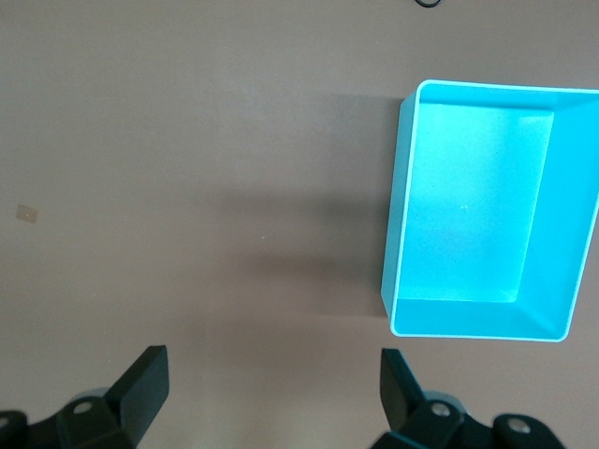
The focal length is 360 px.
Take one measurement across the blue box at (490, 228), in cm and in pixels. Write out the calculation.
Physical size: about 31.8 cm
Edges: (484, 337), (500, 85)
Size in pixels = sqrt((500 - 484)^2 + (337 - 85)^2) = 253 px
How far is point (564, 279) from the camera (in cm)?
47.5
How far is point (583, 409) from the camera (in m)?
0.619
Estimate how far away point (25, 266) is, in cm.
55.5
